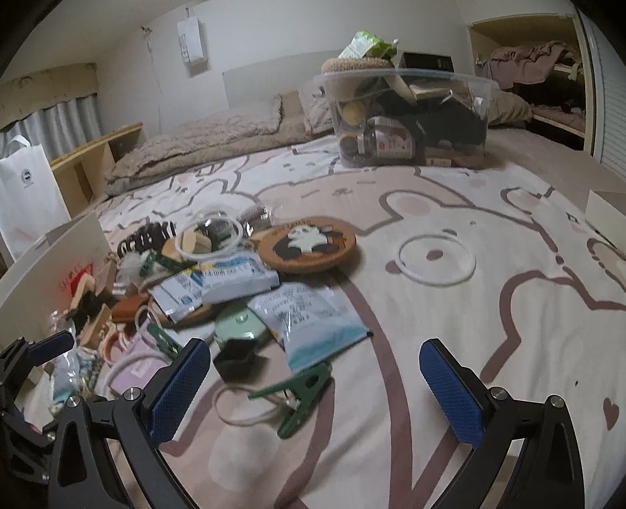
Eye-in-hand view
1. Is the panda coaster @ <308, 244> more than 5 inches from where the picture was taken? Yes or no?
yes
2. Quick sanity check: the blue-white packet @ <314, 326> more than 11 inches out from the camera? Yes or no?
no
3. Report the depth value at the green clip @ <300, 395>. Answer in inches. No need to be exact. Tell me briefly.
Looks like 5 inches.
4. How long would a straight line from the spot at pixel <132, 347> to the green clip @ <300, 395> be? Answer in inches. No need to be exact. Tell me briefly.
Somewhere around 7 inches.
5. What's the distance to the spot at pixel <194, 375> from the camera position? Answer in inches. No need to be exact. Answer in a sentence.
I'd say 3 inches.
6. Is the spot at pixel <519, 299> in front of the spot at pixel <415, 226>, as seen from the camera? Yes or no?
yes
